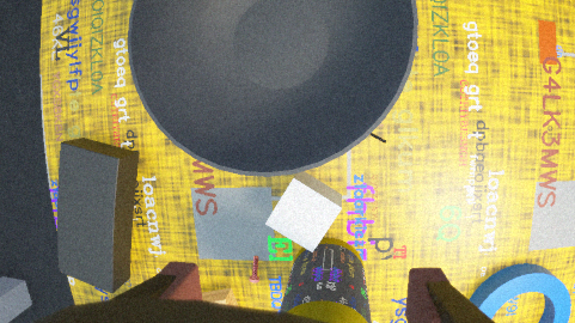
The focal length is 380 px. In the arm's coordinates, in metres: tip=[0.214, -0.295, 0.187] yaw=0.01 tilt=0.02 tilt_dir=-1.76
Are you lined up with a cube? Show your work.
Cube: at (306, 211)
Where the gripper would land: (327, 163)
Error right in the picture ~ -0.015 m
Error up in the picture ~ -0.030 m
Picture right, in the arm's axes = (cos(yaw), sin(yaw)) = (cos(0.01), sin(0.01)) = (1.000, 0.010)
Picture up, in the arm's axes = (-sin(yaw), cos(yaw)) = (-0.010, 1.000)
Move = error right * picture right + error up * picture up = -0.015 * (1.000, 0.010) + (-0.030) * (-0.010, 1.000) = (-0.015, -0.030) m
New position = tip + move = (0.214, -0.295) + (-0.015, -0.030) = (0.199, -0.325) m
Length of the move = sqrt((-0.015)**2 + (-0.030)**2) = 0.034 m
Lined up (within 0.02 m)? 0.034 >= 0.02, so no
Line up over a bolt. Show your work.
Bolt: at (255, 270)
Where the gripper would land: (327, 163)
Error right in the picture ~ -0.066 m
Error up in the picture ~ -0.098 m
Picture right, in the arm's axes = (cos(yaw), sin(yaw)) = (cos(0.01), sin(0.01)) = (1.000, 0.010)
Picture up, in the arm's axes = (-sin(yaw), cos(yaw)) = (-0.010, 1.000)
Move = error right * picture right + error up * picture up = -0.066 * (1.000, 0.010) + (-0.098) * (-0.010, 1.000) = (-0.065, -0.099) m
New position = tip + move = (0.214, -0.295) + (-0.065, -0.099) = (0.149, -0.394) m
Length of the move = sqrt((-0.065)**2 + (-0.099)**2) = 0.118 m
Lined up before the move (within 0.02 m)? 0.118 >= 0.02, so no
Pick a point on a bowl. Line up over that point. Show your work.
Bowl: at (273, 34)
Where the gripper would land: (327, 163)
Error right in the picture ~ -0.046 m
Error up in the picture ~ 0.109 m
Picture right, in the arm's axes = (cos(yaw), sin(yaw)) = (cos(0.01), sin(0.01)) = (1.000, 0.010)
Picture up, in the arm's axes = (-sin(yaw), cos(yaw)) = (-0.010, 1.000)
Move = error right * picture right + error up * picture up = -0.046 * (1.000, 0.010) + 0.109 * (-0.010, 1.000) = (-0.047, 0.109) m
New position = tip + move = (0.214, -0.295) + (-0.047, 0.109) = (0.167, -0.186) m
Length of the move = sqrt((-0.047)**2 + 0.109**2) = 0.119 m
Lined up before the move (within 0.02 m)? 0.119 >= 0.02, so no
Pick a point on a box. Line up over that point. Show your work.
Box: at (96, 212)
Where the gripper would land: (327, 163)
Error right in the picture ~ -0.207 m
Error up in the picture ~ -0.038 m
Picture right, in the arm's axes = (cos(yaw), sin(yaw)) = (cos(0.01), sin(0.01)) = (1.000, 0.010)
Picture up, in the arm's axes = (-sin(yaw), cos(yaw)) = (-0.010, 1.000)
Move = error right * picture right + error up * picture up = -0.207 * (1.000, 0.010) + (-0.038) * (-0.010, 1.000) = (-0.207, -0.040) m
New position = tip + move = (0.214, -0.295) + (-0.207, -0.040) = (0.007, -0.335) m
Length of the move = sqrt((-0.207)**2 + (-0.040)**2) = 0.211 m
Lined up before the move (within 0.02 m)? 0.211 >= 0.02, so no
